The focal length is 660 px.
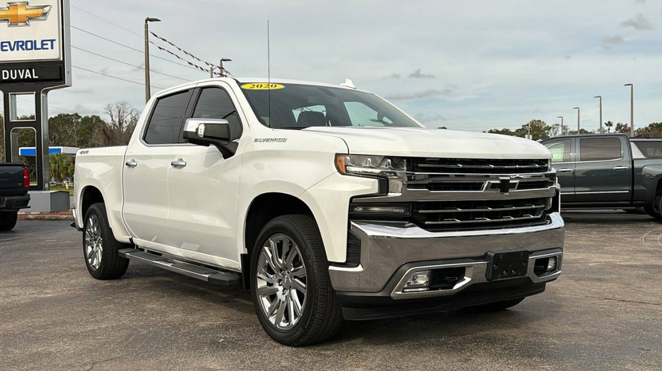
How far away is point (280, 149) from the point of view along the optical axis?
4.58 meters

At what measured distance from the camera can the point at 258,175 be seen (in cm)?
471

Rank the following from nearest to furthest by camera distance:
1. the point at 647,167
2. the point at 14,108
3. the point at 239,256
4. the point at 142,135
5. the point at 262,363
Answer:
the point at 262,363 < the point at 239,256 < the point at 142,135 < the point at 647,167 < the point at 14,108

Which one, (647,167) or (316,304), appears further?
(647,167)

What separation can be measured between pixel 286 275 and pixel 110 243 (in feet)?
10.6

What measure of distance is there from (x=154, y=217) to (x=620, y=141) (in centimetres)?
1054

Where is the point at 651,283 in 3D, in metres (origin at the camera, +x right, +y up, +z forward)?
(3.29, -1.00, 6.82)

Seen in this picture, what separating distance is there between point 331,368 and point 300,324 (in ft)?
1.36

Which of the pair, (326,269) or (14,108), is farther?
(14,108)

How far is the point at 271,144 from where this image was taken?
15.3 feet

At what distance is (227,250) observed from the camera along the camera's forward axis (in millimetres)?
5110

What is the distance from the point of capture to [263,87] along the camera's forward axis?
18.2 feet

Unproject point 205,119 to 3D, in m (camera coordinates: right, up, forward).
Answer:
(-0.96, 0.50, 5.07)

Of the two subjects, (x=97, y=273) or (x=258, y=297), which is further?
(x=97, y=273)

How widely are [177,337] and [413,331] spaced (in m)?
1.72

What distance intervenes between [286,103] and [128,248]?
105 inches

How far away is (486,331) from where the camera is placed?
4.87m

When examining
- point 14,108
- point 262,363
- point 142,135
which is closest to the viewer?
point 262,363

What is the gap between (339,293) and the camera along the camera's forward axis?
411cm

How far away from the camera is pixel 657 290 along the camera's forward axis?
640 cm

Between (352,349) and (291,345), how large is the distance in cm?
41

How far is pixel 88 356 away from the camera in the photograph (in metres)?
4.38

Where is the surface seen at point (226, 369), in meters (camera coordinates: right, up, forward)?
(-0.64, -1.12, 4.06)
